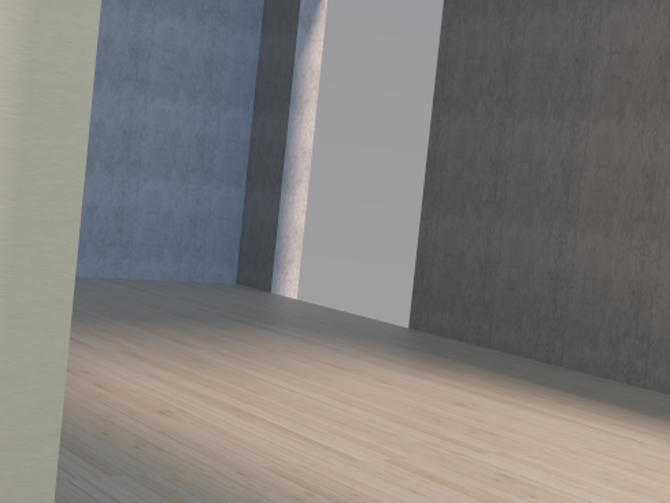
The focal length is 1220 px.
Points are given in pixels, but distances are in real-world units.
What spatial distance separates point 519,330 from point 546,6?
1528 millimetres

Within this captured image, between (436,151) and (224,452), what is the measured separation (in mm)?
3409

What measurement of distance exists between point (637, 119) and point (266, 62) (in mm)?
3237

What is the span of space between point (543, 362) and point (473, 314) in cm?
55

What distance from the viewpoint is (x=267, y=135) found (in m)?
7.72

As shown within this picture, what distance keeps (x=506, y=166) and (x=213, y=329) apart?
160 cm

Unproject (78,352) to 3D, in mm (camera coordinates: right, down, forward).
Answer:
(-932, 370, 4503)

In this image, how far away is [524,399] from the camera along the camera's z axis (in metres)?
4.43

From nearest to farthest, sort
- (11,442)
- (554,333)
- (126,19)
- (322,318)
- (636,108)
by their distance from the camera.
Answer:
(11,442)
(636,108)
(554,333)
(322,318)
(126,19)

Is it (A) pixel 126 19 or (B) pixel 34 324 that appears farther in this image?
(A) pixel 126 19

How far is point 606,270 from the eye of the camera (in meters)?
5.23

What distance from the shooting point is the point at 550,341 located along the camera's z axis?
550cm

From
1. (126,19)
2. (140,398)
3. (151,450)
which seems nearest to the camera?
(151,450)

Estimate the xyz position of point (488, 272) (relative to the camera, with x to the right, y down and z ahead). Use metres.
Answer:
(0.75, 0.10, 5.88)

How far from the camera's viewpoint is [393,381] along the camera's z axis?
4547mm

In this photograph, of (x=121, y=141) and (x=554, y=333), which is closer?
(x=554, y=333)

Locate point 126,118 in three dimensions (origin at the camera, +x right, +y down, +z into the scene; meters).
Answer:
(-1.25, -0.80, 7.43)

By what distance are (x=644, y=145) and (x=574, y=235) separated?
21.4 inches

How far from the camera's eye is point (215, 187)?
307 inches

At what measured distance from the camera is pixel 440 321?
617 cm

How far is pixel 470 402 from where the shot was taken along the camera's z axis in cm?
426

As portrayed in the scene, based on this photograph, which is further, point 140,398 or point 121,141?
point 121,141

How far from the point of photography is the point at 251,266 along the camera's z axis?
7.80 meters
